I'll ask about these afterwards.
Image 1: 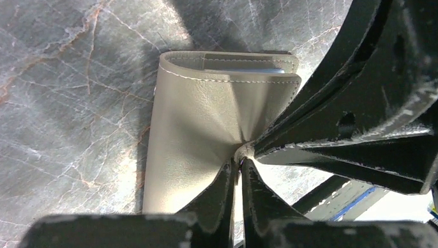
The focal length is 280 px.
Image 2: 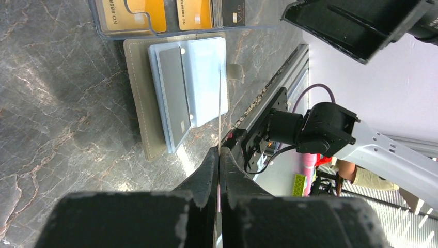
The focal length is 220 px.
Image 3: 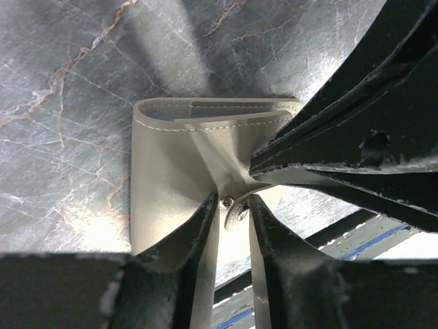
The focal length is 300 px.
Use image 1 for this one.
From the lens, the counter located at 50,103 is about 10.9 cm away.
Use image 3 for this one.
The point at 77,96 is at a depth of 10.9 cm.
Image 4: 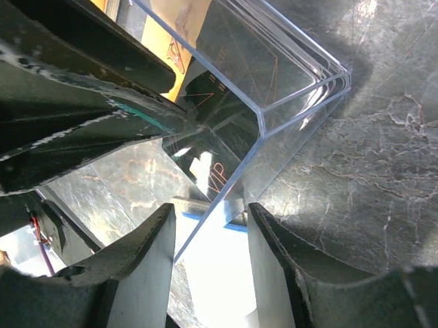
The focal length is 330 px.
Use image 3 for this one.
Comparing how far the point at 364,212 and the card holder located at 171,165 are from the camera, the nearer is the card holder located at 171,165.
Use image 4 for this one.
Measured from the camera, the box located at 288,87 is 12.9 cm away.
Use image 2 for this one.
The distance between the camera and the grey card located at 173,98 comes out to 20.3 cm.
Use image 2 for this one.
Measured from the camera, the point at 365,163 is 36.3 cm away.
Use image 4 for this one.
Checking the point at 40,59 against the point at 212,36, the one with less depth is the point at 40,59.
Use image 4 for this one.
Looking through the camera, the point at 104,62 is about 13.7 cm away.
